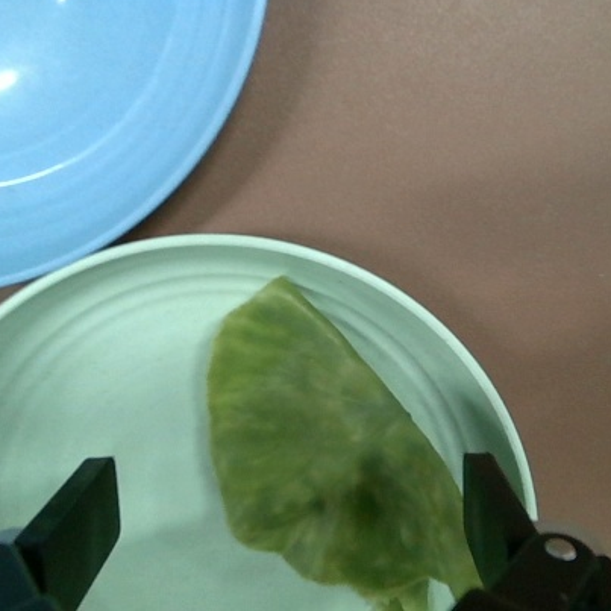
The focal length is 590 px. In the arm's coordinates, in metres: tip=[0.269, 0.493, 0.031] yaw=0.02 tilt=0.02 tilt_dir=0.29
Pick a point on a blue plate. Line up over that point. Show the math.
Blue plate: pixel (49, 38)
Spot straight below the gripper: (294, 432)
Error right in the picture ≈ -0.073 m
Error up in the picture ≈ 0.122 m
Picture right, in the arm's axes = (cos(yaw), sin(yaw)) = (cos(0.02), sin(0.02)) = (1.000, 0.020)
Picture up, in the arm's axes = (-sin(yaw), cos(yaw)) = (-0.020, 1.000)
Move = error right · picture right + error up · picture up = -0.073 · (1.000, 0.020) + 0.122 · (-0.020, 1.000) = (-0.075, 0.121) m
New position = tip + move = (0.269, 0.493) + (-0.075, 0.121) = (0.194, 0.614) m
Distance to move = √((-0.075)² + 0.121²) = 0.142 m
Already lined up (within 0.02 m)? 0.142 ≥ 0.02, so no
